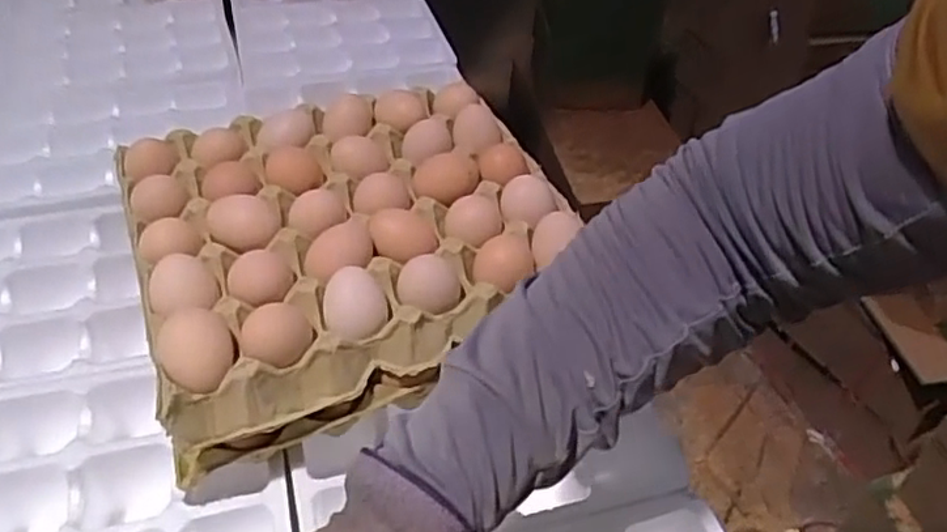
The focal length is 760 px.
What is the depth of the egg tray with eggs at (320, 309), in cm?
55.1
